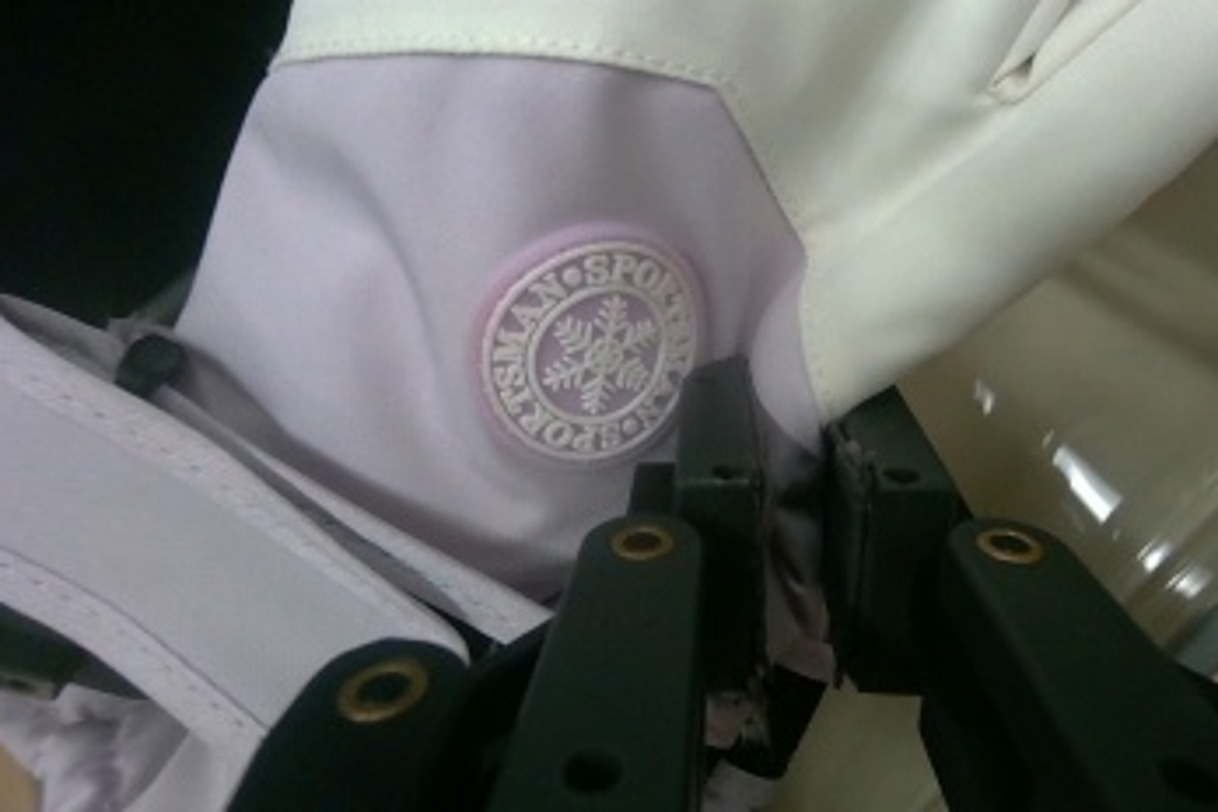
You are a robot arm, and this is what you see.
Question: Estimate the round snowflake badge's real width, not how big it looks in the image. I need it in inches.
Answer: 0.9 inches

